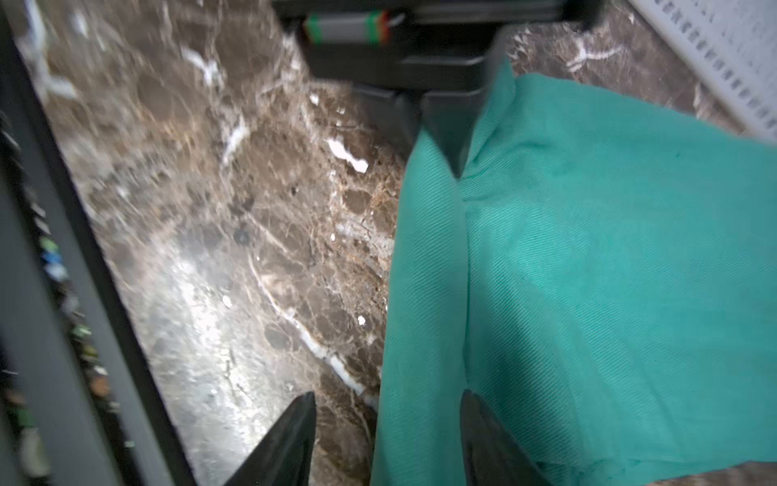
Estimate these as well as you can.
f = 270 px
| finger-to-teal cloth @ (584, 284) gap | 140mm |
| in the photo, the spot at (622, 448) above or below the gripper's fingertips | below |
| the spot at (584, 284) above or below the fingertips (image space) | above |
